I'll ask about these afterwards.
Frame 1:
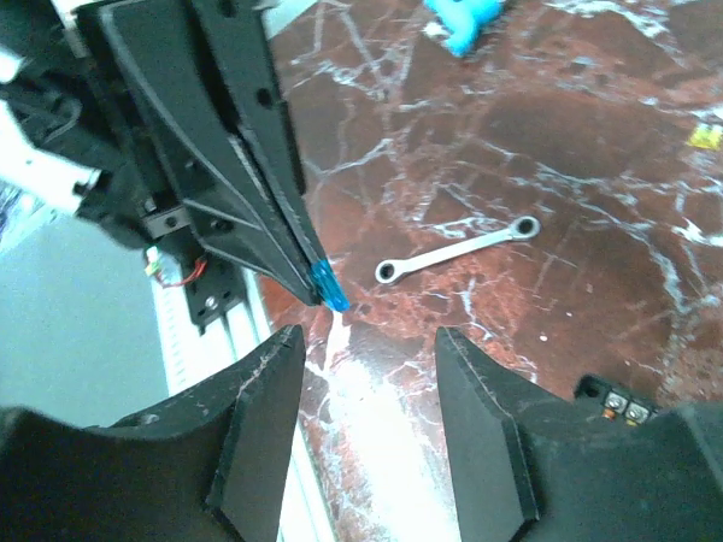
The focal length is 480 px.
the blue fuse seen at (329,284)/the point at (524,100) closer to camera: blue fuse seen at (329,284)
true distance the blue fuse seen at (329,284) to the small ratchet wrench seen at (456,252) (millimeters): 232
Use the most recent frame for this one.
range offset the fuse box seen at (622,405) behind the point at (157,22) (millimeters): 118
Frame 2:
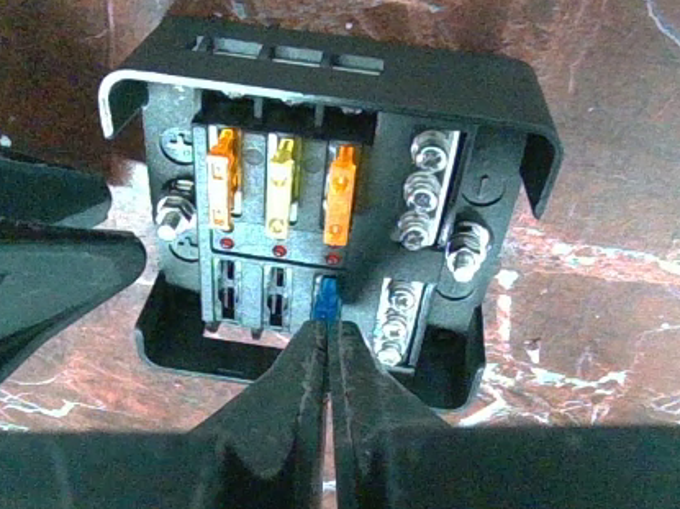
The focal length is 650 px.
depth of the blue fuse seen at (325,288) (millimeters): 152
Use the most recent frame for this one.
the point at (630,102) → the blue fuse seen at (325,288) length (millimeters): 80
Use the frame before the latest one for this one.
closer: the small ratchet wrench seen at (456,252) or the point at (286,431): point at (286,431)
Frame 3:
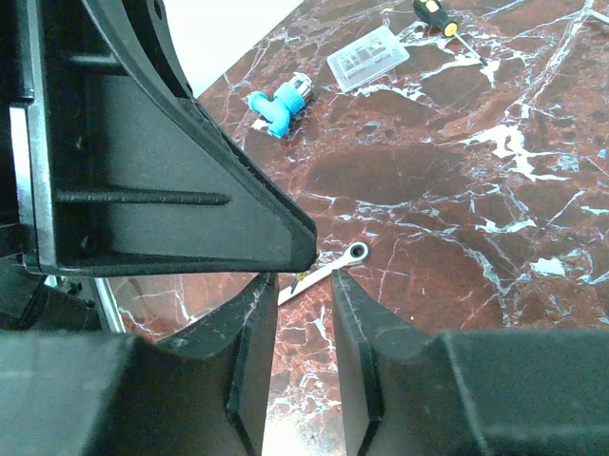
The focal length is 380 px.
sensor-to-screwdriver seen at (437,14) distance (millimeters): 438
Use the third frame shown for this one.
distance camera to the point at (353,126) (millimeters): 428
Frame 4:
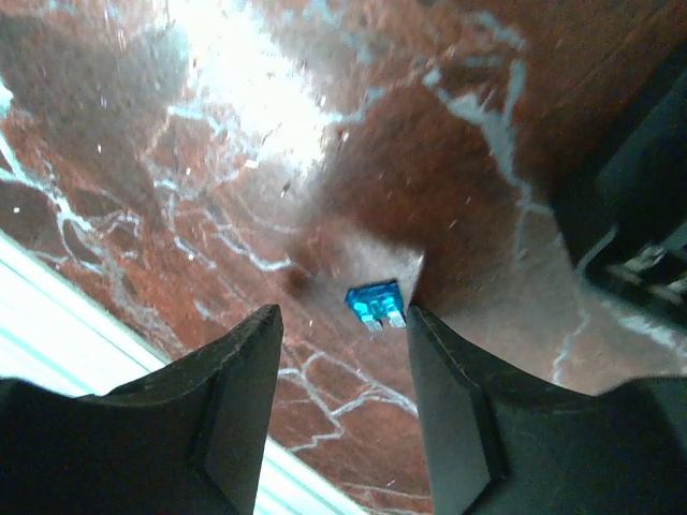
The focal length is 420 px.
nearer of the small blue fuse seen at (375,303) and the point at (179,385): point at (179,385)
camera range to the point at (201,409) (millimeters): 69
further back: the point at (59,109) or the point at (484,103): point at (59,109)
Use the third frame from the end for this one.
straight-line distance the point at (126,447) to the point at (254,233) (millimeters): 114
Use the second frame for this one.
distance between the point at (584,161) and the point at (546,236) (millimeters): 23
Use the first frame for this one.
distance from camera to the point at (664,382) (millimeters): 286
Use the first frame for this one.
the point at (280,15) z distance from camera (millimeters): 653
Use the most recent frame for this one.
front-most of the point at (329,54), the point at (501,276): point at (329,54)
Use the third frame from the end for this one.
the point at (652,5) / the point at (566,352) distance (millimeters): 103
